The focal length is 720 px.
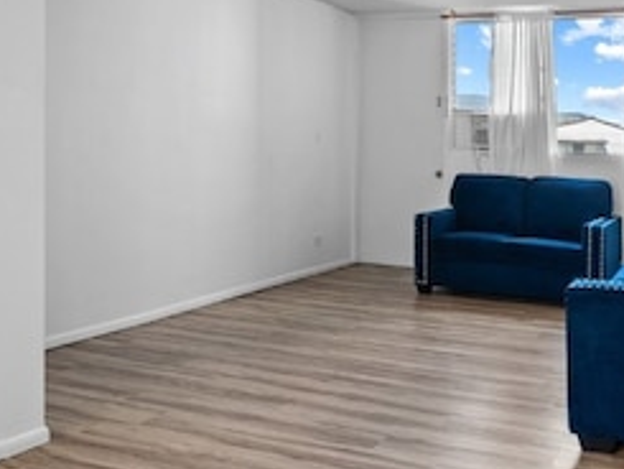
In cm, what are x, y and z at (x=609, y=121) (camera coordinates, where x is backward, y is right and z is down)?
(-634, 280, -106)

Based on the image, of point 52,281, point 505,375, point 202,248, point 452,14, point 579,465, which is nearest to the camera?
point 579,465

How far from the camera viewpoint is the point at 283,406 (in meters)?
3.46

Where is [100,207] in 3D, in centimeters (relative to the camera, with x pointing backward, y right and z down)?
(-495, -128, -19)

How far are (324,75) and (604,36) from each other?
2.71 meters

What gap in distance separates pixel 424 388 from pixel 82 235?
94.7 inches

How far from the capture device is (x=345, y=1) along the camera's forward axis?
6815mm

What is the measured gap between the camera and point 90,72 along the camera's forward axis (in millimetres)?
4787

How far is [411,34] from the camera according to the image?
7259mm

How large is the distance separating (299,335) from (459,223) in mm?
2295

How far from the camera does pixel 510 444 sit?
2.88 metres

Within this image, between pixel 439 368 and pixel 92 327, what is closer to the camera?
pixel 439 368

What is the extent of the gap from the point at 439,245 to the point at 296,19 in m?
2.47

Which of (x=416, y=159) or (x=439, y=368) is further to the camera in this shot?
(x=416, y=159)

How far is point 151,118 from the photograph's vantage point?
5.23 m

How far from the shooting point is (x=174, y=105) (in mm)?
5405

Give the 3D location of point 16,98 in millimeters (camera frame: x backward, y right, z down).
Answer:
(-2956, -1066, -522)

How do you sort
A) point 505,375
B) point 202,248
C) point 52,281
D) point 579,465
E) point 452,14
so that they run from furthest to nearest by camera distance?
point 452,14 > point 202,248 > point 52,281 > point 505,375 > point 579,465

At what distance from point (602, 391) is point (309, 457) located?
3.76 feet

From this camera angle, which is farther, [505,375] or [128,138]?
[128,138]

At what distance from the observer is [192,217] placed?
5634 millimetres

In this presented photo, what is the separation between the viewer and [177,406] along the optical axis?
355 centimetres

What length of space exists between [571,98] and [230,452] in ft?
16.3
